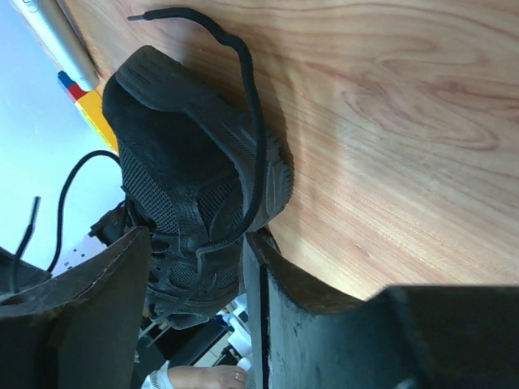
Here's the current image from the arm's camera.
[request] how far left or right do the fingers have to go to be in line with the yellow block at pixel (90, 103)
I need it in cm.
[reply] Left 16.7 centimeters.
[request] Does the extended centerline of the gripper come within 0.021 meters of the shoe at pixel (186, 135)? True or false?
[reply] False.
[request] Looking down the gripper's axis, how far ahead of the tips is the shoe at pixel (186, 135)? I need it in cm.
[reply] 2.4 centimeters.
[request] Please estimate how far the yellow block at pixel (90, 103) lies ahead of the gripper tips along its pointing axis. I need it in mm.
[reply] 336 millimeters.
